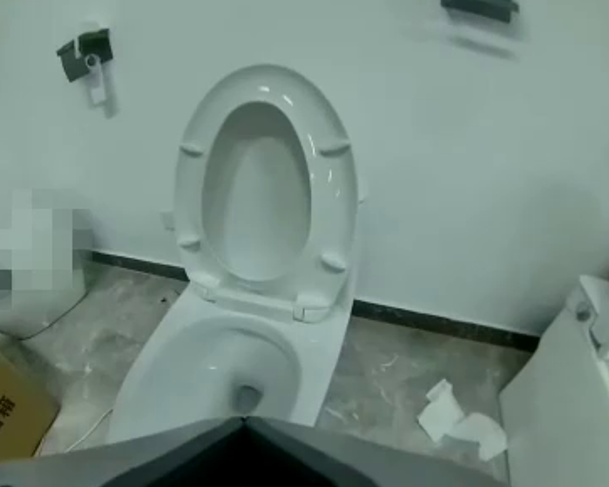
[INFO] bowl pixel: column 201, row 347
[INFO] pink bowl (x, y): pink bowl not visible
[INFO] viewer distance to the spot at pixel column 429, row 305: 36.0 inches
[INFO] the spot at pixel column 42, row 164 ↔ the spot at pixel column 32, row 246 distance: 22.3 inches
